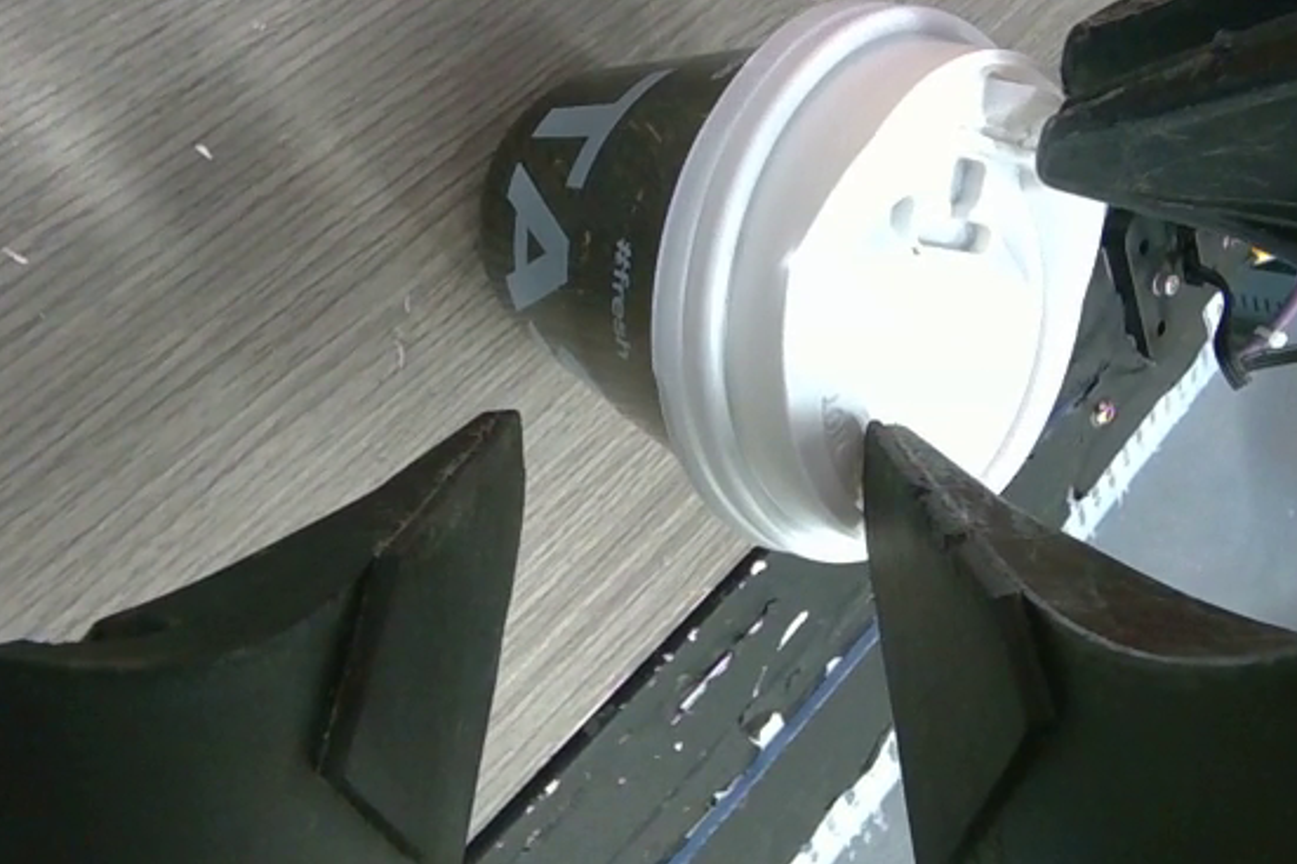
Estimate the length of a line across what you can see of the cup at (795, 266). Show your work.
Physical size: about 7.5 cm
Edge pixels: (643, 424), (1003, 52)
Apparent size = sqrt((1003 - 643)^2 + (424 - 52)^2) = 518 px
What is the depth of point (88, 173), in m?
0.173
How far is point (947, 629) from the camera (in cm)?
9.4
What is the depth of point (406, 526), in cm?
9.8
